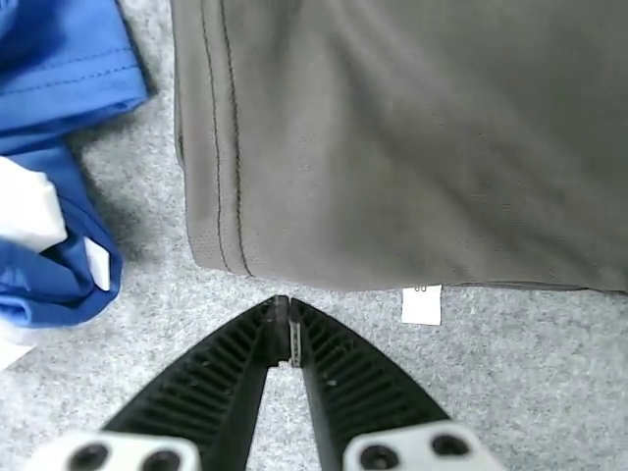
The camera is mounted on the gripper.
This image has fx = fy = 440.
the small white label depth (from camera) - 0.18 metres
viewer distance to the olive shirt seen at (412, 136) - 0.16 metres
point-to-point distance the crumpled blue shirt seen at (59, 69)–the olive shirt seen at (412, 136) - 0.12 metres
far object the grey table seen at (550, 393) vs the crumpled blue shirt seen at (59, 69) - the grey table
